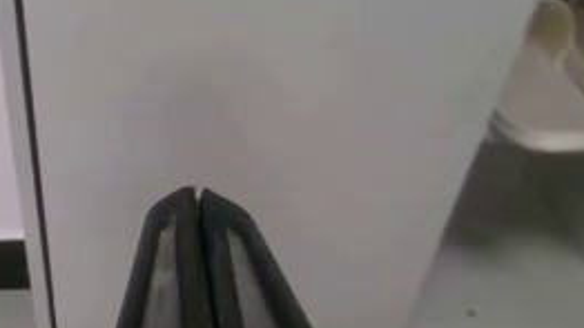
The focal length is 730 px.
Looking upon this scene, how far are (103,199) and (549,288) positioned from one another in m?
0.473

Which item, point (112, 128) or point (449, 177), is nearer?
point (112, 128)

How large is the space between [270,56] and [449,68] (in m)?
0.091

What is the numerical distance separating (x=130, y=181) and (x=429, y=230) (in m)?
0.187

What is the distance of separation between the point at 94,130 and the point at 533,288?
48.8 cm

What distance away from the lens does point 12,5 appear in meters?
0.293

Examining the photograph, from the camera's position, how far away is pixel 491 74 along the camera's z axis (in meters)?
0.394

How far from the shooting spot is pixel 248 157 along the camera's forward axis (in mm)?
385

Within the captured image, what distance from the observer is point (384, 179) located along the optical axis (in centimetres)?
42.1

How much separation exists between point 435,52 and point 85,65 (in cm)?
16.6

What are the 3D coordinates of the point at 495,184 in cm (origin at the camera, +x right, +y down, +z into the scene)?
(20.0, 2.3, 80.1)

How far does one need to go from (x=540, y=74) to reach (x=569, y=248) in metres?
0.263

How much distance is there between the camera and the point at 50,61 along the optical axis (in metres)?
0.317

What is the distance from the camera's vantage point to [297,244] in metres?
0.435

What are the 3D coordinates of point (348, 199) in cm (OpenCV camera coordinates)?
(3.0, 2.1, 42.4)

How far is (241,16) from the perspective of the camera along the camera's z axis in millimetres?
333

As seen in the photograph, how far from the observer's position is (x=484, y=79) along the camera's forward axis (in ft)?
1.295

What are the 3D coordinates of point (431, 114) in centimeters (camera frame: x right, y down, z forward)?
(6.8, -2.4, 40.1)

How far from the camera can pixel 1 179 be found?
0.680 meters
